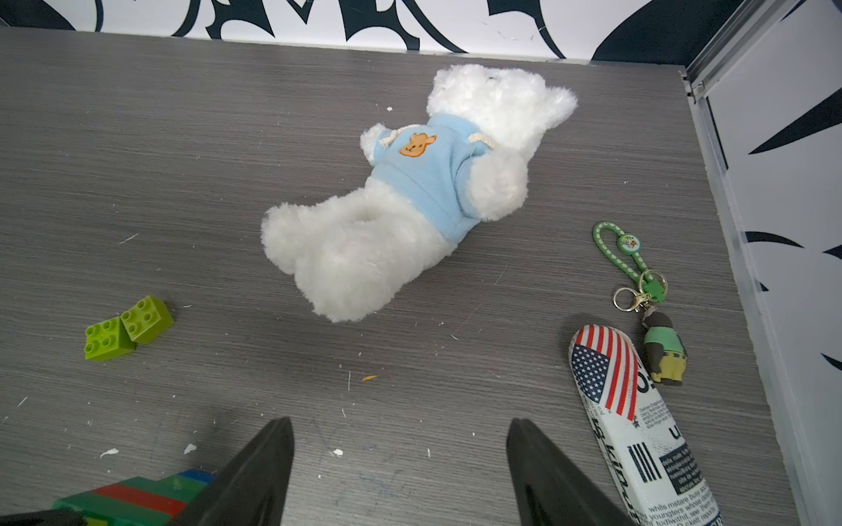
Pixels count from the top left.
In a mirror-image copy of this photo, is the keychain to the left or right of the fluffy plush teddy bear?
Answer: Left
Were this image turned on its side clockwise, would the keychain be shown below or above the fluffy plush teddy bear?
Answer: Below
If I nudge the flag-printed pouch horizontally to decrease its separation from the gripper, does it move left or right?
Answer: Left
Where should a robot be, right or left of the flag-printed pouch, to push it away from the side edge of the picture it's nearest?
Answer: Right
